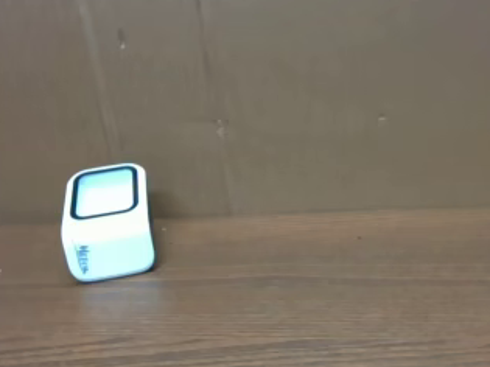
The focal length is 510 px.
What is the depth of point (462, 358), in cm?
36.7
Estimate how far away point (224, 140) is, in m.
0.619
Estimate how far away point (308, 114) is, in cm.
58.8
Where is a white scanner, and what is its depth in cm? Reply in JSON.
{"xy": [106, 223], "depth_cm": 51.8}
